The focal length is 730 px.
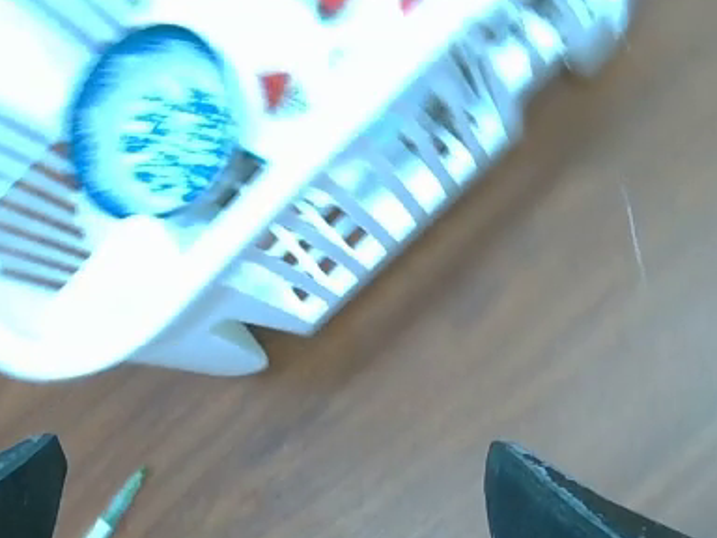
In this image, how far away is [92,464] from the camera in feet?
1.540

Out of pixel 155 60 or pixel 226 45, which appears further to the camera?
pixel 226 45

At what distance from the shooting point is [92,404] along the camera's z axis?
0.485 metres

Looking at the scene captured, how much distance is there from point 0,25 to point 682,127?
408 mm

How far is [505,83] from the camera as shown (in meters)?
0.366

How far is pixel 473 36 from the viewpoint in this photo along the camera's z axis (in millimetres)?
302

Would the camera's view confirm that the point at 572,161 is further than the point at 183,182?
No

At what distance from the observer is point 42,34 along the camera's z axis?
0.481 m

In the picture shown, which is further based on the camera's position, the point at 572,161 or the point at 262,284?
the point at 572,161

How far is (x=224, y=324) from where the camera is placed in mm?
373

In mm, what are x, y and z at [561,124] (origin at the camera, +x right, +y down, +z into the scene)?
(112, -80, 423)

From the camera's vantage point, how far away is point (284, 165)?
0.285 metres

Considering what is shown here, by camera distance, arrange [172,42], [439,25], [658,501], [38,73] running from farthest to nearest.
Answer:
1. [38,73]
2. [172,42]
3. [658,501]
4. [439,25]

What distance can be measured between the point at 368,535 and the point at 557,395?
0.413 feet

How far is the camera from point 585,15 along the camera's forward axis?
0.374 meters

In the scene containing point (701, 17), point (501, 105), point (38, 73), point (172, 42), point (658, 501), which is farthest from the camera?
point (38, 73)

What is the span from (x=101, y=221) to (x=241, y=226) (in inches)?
9.26

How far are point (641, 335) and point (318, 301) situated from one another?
168 millimetres

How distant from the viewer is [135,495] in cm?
44.9

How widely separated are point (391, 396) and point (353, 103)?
0.604 feet

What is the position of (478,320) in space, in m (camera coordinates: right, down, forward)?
(0.065, 0.029, 0.404)

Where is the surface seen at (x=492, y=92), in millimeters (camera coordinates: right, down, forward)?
(63, -83, 360)

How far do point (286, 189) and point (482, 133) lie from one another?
0.152 metres
